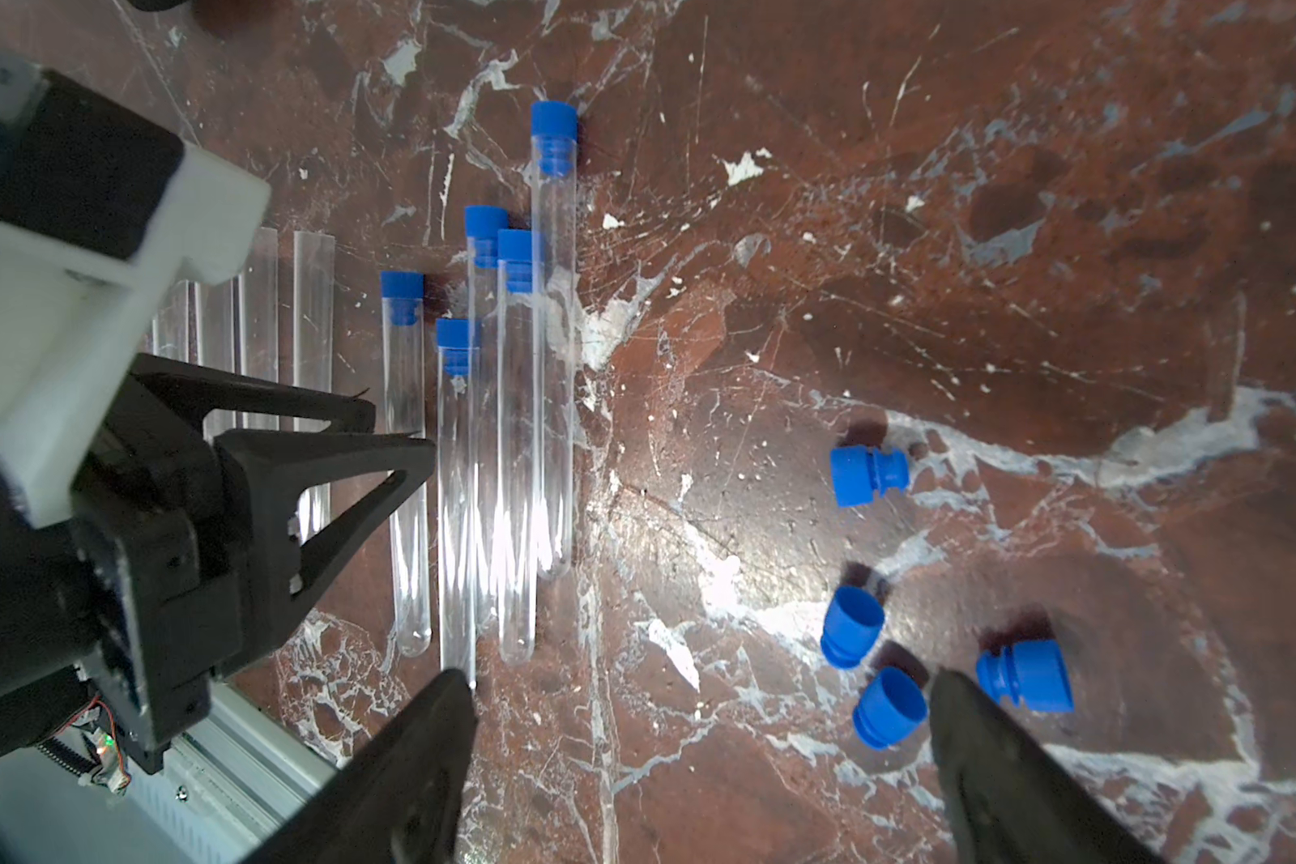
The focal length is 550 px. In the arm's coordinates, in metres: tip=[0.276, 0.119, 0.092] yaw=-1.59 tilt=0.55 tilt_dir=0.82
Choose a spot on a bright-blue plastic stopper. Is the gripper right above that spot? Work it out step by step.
Bright-blue plastic stopper: pixel (868, 470)
Spot straight below the gripper: (812, 525)
Error right in the image ≈ 0.018 m
Error up in the image ≈ 0.021 m
Image right, in the arm's axes = (cos(yaw), sin(yaw)) = (cos(-1.59), sin(-1.59)) = (-0.019, -1.000)
Image up, in the arm's axes = (-sin(yaw), cos(yaw)) = (1.000, -0.019)
Move = error right · image right + error up · image up = 0.018 · (-0.019, -1.000) + 0.021 · (1.000, -0.019) = (0.021, -0.018) m
Target = tip + move = (0.276, 0.119) + (0.021, -0.018) = (0.297, 0.101) m
Distance to move = √(0.021² + (-0.018)²) = 0.028 m
Lined up (within 0.02 m)? 0.028 ≥ 0.02, so no
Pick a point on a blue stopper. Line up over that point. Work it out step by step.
Blue stopper: pixel (1019, 670)
Spot straight below the gripper: (812, 525)
Error right in the image ≈ 0.056 m
Error up in the image ≈ -0.024 m
Image right, in the arm's axes = (cos(yaw), sin(yaw)) = (cos(-1.59), sin(-1.59)) = (-0.019, -1.000)
Image up, in the arm's axes = (-sin(yaw), cos(yaw)) = (1.000, -0.019)
Move = error right · image right + error up · image up = 0.056 · (-0.019, -1.000) + (-0.024) · (1.000, -0.019) = (-0.025, -0.056) m
Target = tip + move = (0.276, 0.119) + (-0.025, -0.056) = (0.251, 0.063) m
Distance to move = √((-0.025)² + (-0.056)²) = 0.061 m
Lined up to begin with (within 0.02 m)? 0.061 ≥ 0.02, so no
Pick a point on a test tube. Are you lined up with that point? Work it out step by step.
Test tube: pixel (555, 123)
Spot straight below the gripper: (812, 525)
Error right in the image ≈ -0.087 m
Error up in the image ≈ 0.119 m
Image right, in the arm's axes = (cos(yaw), sin(yaw)) = (cos(-1.59), sin(-1.59)) = (-0.019, -1.000)
Image up, in the arm's axes = (-sin(yaw), cos(yaw)) = (1.000, -0.019)
Move = error right · image right + error up · image up = -0.087 · (-0.019, -1.000) + 0.119 · (1.000, -0.019) = (0.121, 0.085) m
Target = tip + move = (0.276, 0.119) + (0.121, 0.085) = (0.397, 0.204) m
Distance to move = √(0.121² + 0.085²) = 0.148 m
Lined up (within 0.02 m)? 0.148 ≥ 0.02, so no
